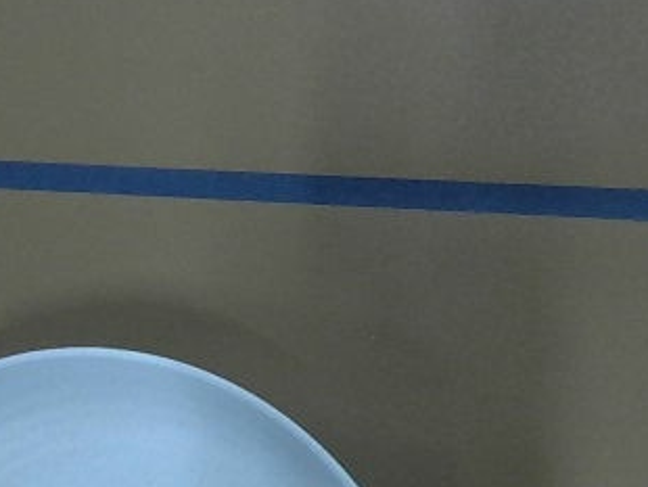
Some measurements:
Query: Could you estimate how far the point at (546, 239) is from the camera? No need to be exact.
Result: 31 centimeters
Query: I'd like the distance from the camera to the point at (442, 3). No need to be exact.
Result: 32 centimeters
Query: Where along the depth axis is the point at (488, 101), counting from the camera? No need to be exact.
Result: 32 centimeters
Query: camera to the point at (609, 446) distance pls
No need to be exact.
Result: 30 centimeters
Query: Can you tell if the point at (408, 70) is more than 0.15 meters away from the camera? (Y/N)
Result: Y
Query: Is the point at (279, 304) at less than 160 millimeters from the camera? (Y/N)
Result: N
